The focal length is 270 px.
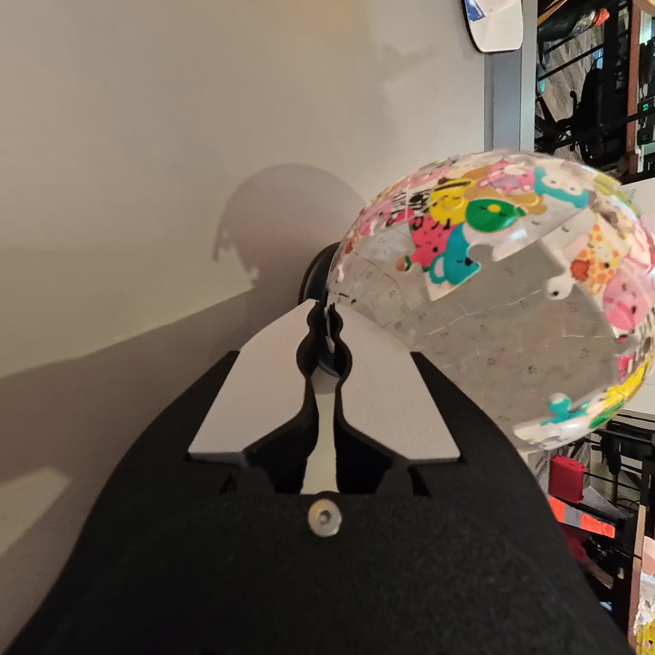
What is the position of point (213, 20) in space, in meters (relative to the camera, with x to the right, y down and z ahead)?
(-0.050, -0.136, 0.122)

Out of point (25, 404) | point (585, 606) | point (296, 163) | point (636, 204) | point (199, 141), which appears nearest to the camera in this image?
point (585, 606)

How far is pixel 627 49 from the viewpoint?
1.50m

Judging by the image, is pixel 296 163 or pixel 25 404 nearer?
pixel 25 404

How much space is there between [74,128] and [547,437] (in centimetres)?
18.9

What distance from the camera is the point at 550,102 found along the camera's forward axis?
2510mm

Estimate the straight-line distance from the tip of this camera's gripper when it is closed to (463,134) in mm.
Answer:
261

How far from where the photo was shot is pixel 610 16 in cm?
153.2

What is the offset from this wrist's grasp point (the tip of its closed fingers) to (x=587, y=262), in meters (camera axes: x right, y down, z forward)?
(0.065, -0.006, -0.074)

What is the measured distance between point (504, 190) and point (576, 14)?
3101 mm

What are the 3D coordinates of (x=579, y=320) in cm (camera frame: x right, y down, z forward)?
(6.4, -0.2, 7.0)

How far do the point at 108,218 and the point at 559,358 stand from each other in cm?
15.5

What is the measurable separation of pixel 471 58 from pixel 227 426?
1.307 feet

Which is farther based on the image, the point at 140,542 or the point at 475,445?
the point at 475,445

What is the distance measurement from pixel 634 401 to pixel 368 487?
5909 mm

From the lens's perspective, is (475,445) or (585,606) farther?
(475,445)

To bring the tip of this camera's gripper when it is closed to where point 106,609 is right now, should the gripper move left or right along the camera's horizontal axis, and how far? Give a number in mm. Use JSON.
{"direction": "left", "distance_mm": 31}

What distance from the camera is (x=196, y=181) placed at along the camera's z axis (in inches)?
4.75

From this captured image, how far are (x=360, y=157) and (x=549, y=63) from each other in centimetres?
387.6

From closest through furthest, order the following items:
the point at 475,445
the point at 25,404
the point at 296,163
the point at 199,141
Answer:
the point at 475,445 → the point at 25,404 → the point at 199,141 → the point at 296,163

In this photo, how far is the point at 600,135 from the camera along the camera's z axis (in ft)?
5.29

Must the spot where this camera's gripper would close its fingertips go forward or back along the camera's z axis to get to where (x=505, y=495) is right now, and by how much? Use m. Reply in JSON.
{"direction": "back", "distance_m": 0.087}

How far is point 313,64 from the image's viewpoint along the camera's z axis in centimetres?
15.6

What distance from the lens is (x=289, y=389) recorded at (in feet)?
0.26

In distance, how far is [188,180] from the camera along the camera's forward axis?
0.12 meters

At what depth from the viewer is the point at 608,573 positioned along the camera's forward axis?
3.03m

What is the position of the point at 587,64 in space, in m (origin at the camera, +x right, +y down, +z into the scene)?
(2.819, -2.849, 2.978)
